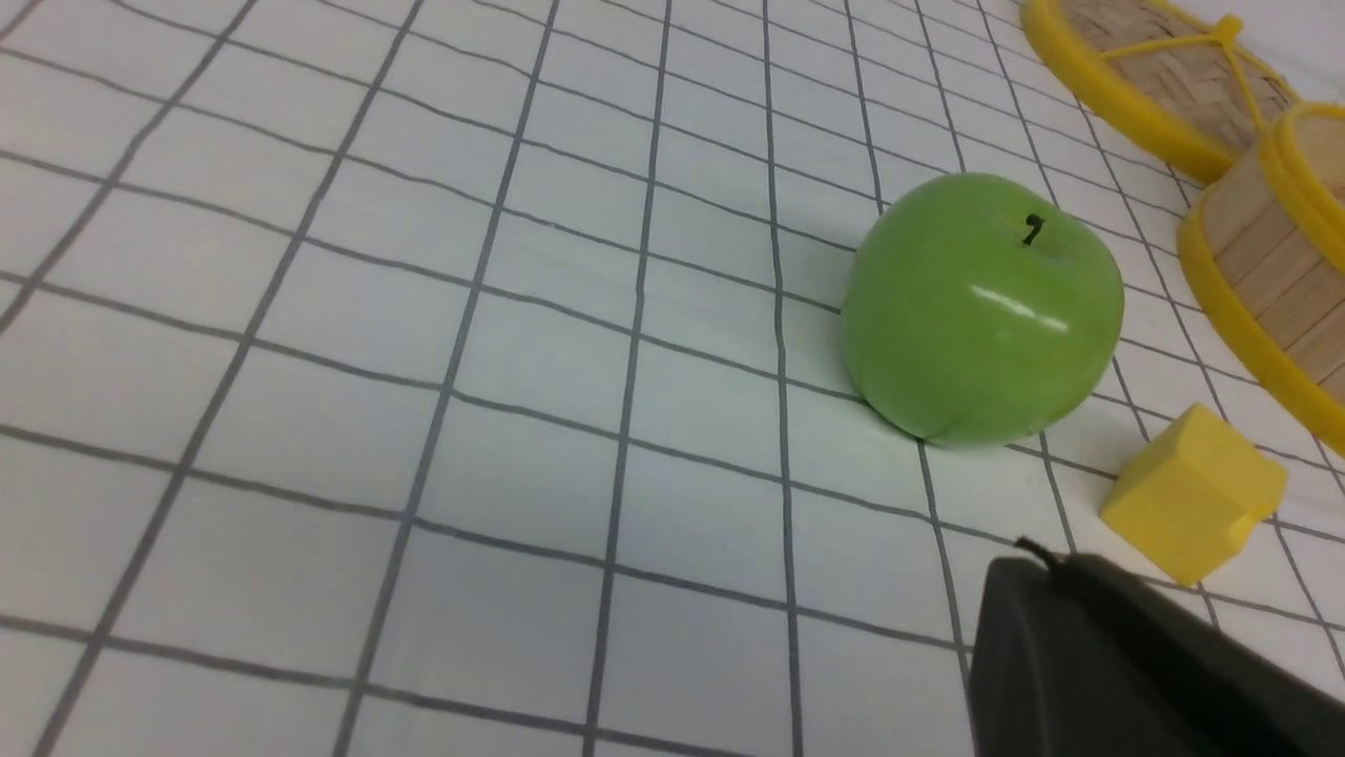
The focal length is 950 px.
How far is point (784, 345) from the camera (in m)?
0.30
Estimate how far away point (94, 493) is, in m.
0.19
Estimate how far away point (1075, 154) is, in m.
0.47
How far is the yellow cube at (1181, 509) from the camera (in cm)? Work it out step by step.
Physical span: about 4.8 cm
Edge pixels: (1144, 555), (1243, 436)
Span in the image = sqrt((1243 - 1144)^2 + (555 - 436)^2) = 155 px
Depth = focal length * physical span / span in the image = 950 * 4.8 / 155 = 29.4 cm
